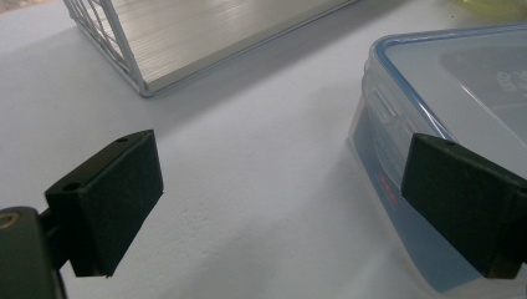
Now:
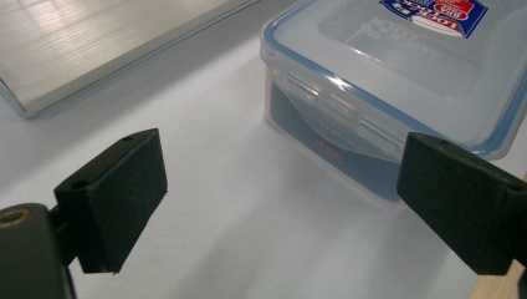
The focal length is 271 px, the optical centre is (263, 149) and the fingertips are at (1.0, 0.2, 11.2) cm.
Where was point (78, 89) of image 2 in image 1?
[189, 74]
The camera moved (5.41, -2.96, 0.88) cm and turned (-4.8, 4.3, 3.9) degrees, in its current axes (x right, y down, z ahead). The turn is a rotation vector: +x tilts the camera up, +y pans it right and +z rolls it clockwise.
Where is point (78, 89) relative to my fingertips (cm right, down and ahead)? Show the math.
In image 1: (189, 74)
Lens distortion: small
With the camera's turn undone = (189, 74) rotated by (4.8, -4.3, -3.9) degrees = (158, 53)
Parallax in x = 158 - 78 = 80 px
Pixels from centre = 158 - 263 = -105 px
Depth = (focal length · move right - pixels from centre · move ahead) / parallax = (271 · 5.41 - (-105) · 0.88) / 80 = (1466.11 - (-92.4)) / 80 = 1558.51 / 80 = 19.5 cm
Right of the camera ≈ -13.5 cm
Down from the camera ≈ -4.4 cm
Offset = (right, down, depth) - fingertips = (-13.5, -4.4, 19.5) - (1.0, 0.2, 11.2) = (-14.5, -4.6, 8.3) cm
Between the fingers? no
